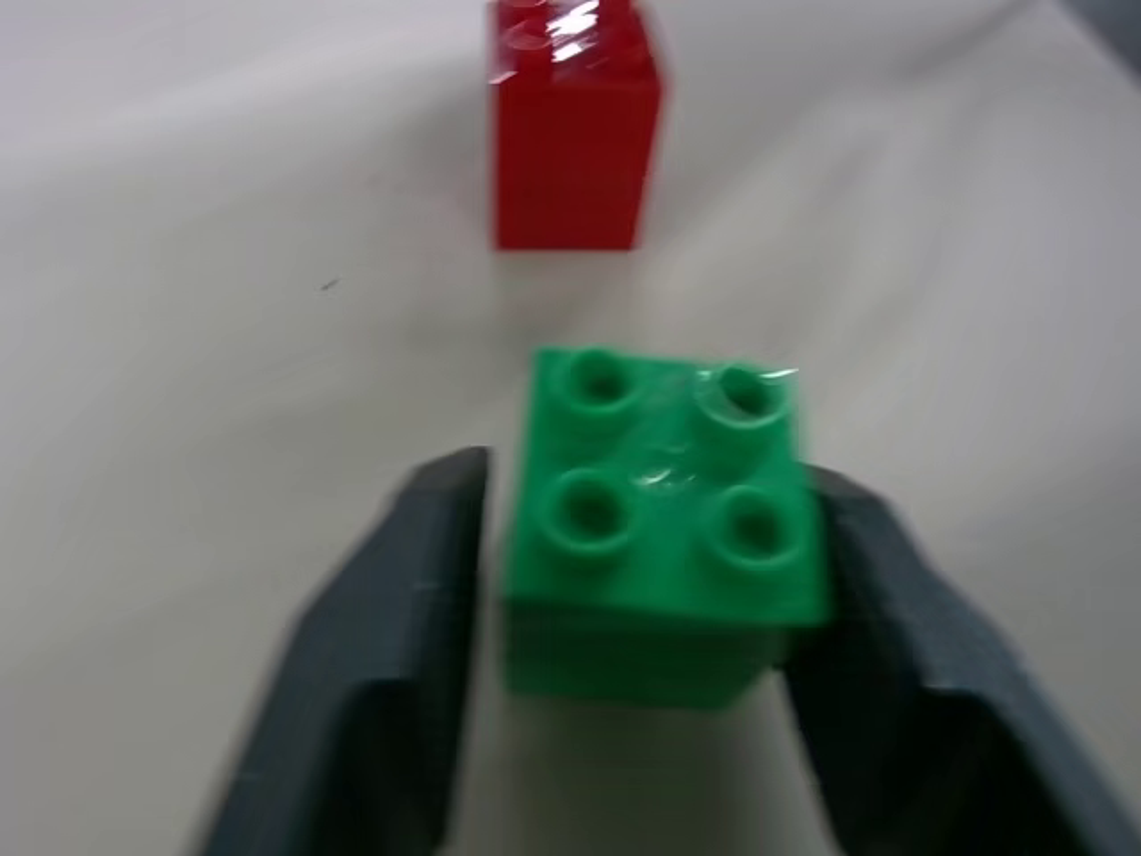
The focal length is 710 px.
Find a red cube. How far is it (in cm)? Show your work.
Location: (576, 79)
Edge pixels: (492, 124), (656, 124)
Apparent span = 656 - 492 = 164 px
Real span ≈ 3.1 cm
Depth = focal length * real span / apparent span = 710 * 3.1 / 164 = 13.4 cm
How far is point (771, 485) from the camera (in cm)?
7.8
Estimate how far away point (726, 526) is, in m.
0.074
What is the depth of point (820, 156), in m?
0.177
